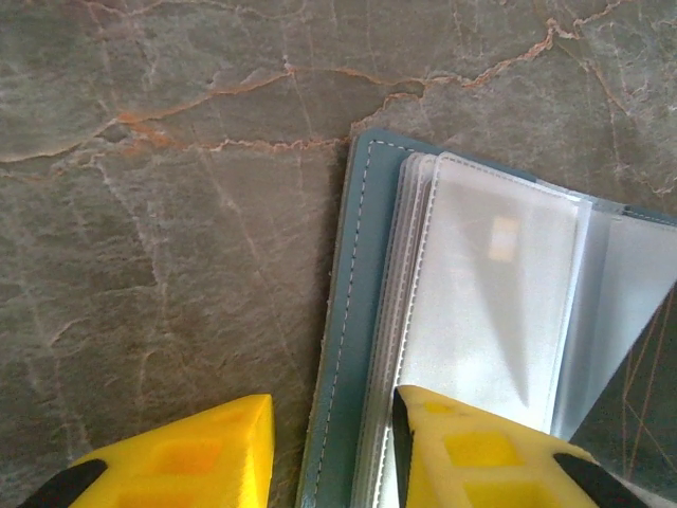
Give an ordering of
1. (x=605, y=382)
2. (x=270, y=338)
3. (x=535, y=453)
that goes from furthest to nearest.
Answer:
(x=605, y=382) > (x=270, y=338) > (x=535, y=453)

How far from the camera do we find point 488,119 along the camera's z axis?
118mm

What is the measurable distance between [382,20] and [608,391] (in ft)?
0.440

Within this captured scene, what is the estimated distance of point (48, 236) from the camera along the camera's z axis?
0.076 metres

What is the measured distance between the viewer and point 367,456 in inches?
3.99

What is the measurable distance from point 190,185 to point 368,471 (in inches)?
3.10

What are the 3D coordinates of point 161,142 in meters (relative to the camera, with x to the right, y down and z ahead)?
(-0.035, -0.023, 0.083)

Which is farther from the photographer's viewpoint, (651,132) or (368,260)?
(651,132)

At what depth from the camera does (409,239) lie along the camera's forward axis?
0.098 metres

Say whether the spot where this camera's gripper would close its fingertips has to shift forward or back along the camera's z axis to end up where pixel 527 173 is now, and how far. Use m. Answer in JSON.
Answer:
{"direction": "forward", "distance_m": 0.031}

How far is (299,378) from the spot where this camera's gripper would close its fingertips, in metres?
0.011

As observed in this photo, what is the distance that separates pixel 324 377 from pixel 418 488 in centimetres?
3.7

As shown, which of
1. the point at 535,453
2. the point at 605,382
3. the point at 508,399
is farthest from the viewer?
the point at 605,382

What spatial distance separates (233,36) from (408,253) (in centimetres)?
6.1

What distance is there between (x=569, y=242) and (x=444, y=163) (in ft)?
0.188

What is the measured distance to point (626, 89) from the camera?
0.144m

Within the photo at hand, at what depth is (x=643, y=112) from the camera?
5.82 inches

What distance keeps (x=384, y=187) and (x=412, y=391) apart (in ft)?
0.153

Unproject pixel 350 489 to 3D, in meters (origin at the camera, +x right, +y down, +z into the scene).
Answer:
(0.004, 0.058, 0.102)

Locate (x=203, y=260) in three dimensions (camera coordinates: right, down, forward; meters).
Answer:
(-0.027, 0.001, 0.088)

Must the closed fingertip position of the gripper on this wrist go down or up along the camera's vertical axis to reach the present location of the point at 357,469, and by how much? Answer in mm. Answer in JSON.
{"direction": "down", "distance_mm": 18}

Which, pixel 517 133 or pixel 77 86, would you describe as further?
pixel 517 133

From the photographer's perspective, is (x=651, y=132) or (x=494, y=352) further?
(x=651, y=132)

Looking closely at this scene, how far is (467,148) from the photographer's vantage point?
11.5cm

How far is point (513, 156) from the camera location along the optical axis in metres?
0.123

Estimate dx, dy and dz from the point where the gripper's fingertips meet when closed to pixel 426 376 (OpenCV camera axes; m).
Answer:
(0.022, -0.005, 0.008)

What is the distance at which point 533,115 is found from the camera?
0.412 ft
